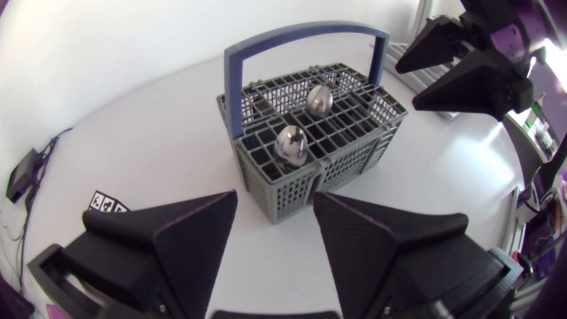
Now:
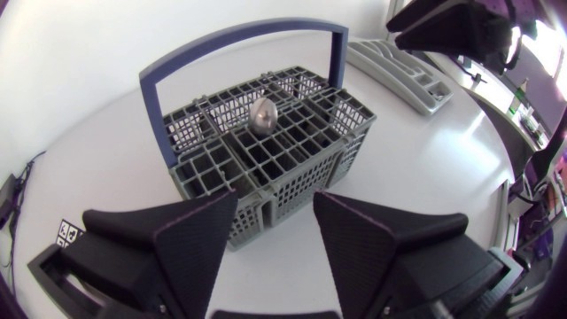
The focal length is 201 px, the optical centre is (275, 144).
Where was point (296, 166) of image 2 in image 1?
[345, 145]
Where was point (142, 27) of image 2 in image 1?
[184, 14]
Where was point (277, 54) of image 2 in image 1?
[313, 51]
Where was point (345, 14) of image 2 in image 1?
[374, 16]
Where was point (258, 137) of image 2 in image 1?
[314, 119]
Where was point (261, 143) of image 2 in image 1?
[317, 124]
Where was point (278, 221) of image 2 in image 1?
hidden
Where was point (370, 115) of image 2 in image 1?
[403, 111]
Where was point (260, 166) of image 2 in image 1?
[318, 141]
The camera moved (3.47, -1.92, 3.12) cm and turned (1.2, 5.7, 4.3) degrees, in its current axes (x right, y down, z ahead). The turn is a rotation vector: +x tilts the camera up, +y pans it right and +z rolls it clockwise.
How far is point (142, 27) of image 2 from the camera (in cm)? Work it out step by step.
Match in image 1: (184, 14)
Lens distortion: too large to triangulate
Depth ≈ 38.9 cm
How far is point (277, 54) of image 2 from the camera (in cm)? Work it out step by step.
Match in image 1: (313, 51)
Lens distortion: too large to triangulate
Depth ≈ 59.7 cm
